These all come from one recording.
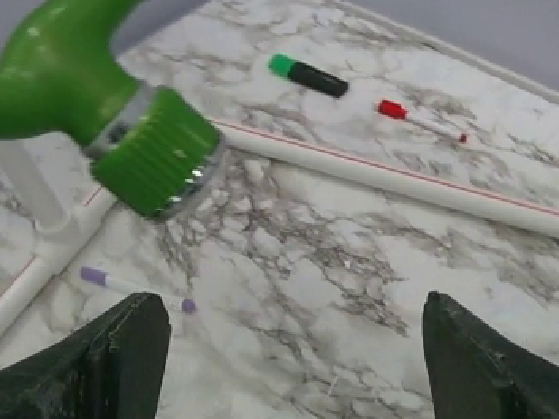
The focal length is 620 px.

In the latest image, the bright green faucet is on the left.
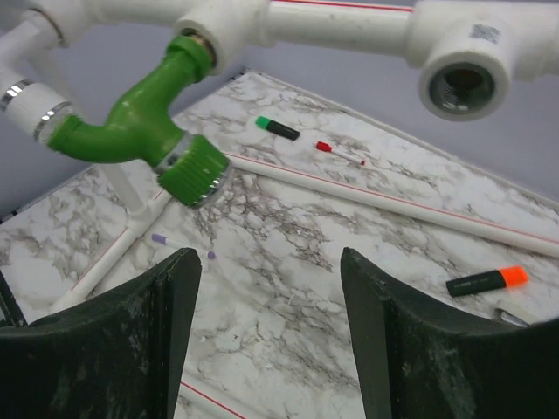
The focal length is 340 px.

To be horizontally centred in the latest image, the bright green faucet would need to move right.
